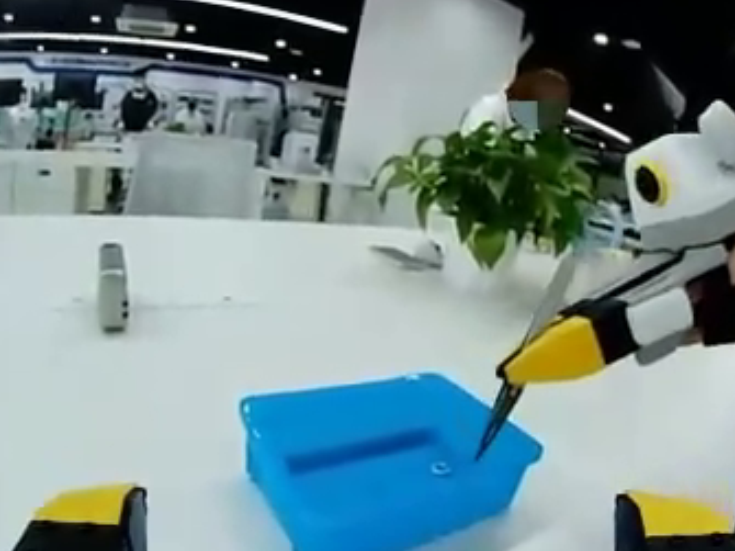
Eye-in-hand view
Which object lies further away from the lens, the point at <55, 95> or the point at <628, 413>?

point at <55, 95>

Give me the range from the camera to the point at <727, 117>. Measure in m. Number only.

0.19

Which is further off, the point at <512, 130> or the point at <170, 77>?

point at <170, 77>

